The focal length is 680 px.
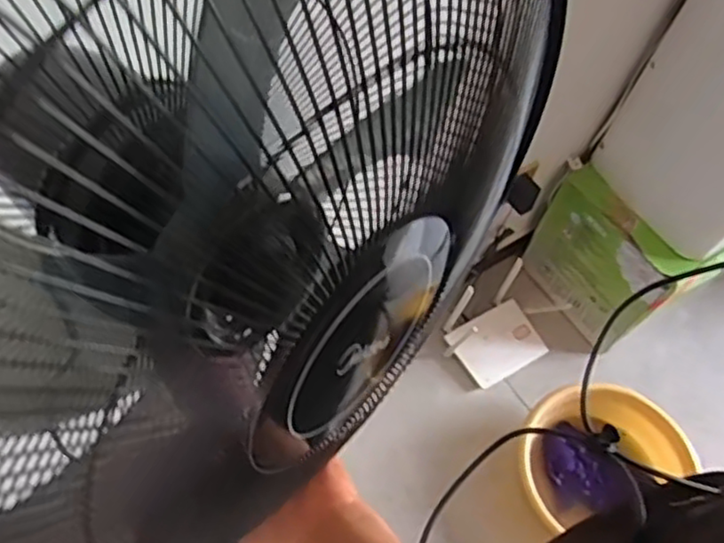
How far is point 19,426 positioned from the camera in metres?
0.276

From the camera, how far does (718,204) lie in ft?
4.361

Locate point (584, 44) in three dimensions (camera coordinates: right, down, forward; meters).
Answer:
(0.359, -0.369, 1.142)

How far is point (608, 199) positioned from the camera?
4.190 ft

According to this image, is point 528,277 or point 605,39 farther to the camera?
point 528,277

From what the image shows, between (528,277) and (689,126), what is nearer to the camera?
(689,126)

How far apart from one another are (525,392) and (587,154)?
1.571ft

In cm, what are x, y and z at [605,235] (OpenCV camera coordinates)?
(44.3, -6.7, 129.1)

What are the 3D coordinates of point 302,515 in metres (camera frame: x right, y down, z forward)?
(-0.039, 0.157, 0.438)

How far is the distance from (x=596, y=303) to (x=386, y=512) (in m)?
0.579

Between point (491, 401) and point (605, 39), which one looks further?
point (491, 401)

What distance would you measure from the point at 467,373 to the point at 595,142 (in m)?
0.506

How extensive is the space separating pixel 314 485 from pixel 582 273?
106.1cm

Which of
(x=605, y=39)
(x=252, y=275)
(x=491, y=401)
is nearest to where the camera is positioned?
(x=252, y=275)

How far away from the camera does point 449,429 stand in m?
1.325

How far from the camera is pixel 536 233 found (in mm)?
1452

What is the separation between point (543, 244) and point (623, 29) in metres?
0.489

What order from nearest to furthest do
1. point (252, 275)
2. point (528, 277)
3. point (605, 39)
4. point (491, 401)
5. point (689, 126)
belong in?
point (252, 275) → point (605, 39) → point (689, 126) → point (491, 401) → point (528, 277)

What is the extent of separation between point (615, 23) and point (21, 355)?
3.430ft

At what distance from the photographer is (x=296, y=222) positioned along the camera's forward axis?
1.157 ft

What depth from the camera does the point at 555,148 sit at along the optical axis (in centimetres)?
134.0

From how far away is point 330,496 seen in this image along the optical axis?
44.1cm

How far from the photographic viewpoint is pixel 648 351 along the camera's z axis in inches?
58.28
